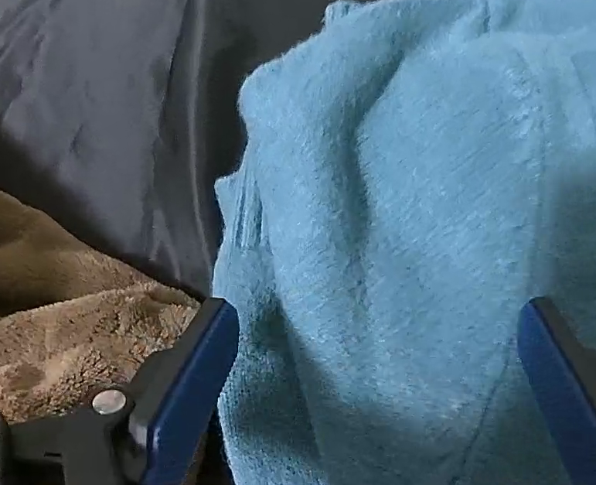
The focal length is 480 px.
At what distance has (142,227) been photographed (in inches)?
7.57

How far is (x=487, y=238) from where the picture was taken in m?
0.125

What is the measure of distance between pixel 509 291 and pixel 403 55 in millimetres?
86

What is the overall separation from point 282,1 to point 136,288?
0.527ft

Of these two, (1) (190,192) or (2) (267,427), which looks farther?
(1) (190,192)

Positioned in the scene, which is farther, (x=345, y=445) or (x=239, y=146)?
(x=239, y=146)

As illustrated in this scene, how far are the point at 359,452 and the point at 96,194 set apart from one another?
0.153 m

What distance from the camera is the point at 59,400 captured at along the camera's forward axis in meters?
0.122

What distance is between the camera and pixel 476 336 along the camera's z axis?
4.64 inches

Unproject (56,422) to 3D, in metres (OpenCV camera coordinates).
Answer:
(-0.048, 0.036, 0.081)

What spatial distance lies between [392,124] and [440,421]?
0.289 feet

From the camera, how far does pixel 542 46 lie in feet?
0.474

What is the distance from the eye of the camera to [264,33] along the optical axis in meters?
0.218

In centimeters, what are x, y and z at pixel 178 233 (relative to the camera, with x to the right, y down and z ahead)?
(-4.9, -0.3, 19.0)

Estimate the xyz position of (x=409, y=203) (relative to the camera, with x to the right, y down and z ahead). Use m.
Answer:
(0.032, -0.011, 0.134)

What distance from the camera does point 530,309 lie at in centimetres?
9.8

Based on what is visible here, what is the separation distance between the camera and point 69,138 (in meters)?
0.210

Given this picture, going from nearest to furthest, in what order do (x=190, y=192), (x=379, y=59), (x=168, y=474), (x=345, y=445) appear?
(x=168, y=474) < (x=345, y=445) < (x=379, y=59) < (x=190, y=192)

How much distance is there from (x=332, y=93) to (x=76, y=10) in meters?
0.198

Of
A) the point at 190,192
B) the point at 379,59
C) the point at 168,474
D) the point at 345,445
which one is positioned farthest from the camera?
the point at 190,192

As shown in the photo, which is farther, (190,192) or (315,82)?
(190,192)

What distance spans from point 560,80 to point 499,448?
0.120 m

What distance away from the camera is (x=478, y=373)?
0.375 ft
